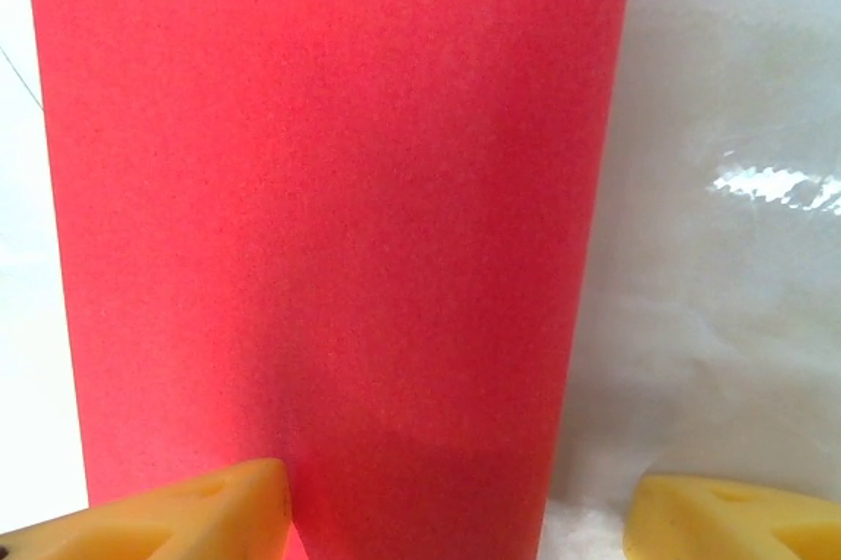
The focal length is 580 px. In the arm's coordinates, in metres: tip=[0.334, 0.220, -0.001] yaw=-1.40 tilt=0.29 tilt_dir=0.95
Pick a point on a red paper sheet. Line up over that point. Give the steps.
Red paper sheet: at (327, 122)
Where the gripper would land: (473, 486)
Gap right in the picture ~ -0.016 m
Gap up in the picture ~ 0.058 m
Picture right, in the arm's axes = (cos(yaw), sin(yaw)) = (cos(-1.40), sin(-1.40)) = (0.170, -0.985)
Picture up, in the arm's axes = (-sin(yaw), cos(yaw)) = (0.985, 0.170)
Move = gap right * picture right + gap up * picture up = -0.016 * (0.170, -0.985) + 0.058 * (0.985, 0.170) = (0.054, 0.026) m
Goal = tip + move = (0.334, 0.220) + (0.054, 0.026) = (0.388, 0.246) m
Length of the move = sqrt(0.054**2 + 0.026**2) = 0.060 m
Lined up before moving (within 0.02 m)? 0.060 >= 0.02, so no
